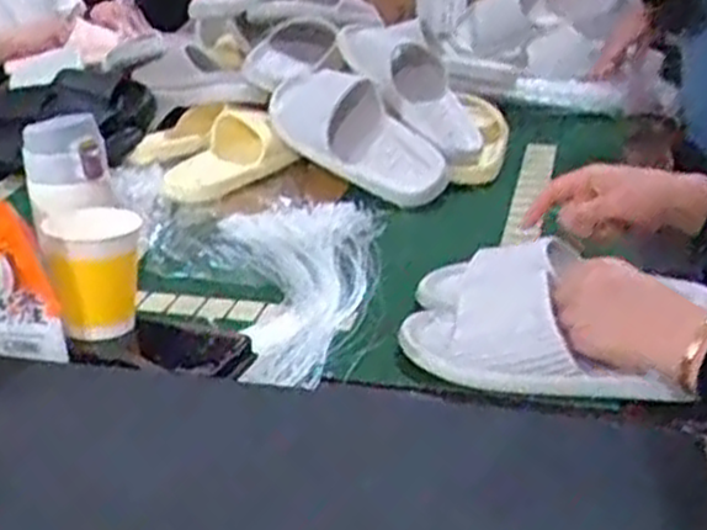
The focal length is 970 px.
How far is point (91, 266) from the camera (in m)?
0.713
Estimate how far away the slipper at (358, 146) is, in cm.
128.3
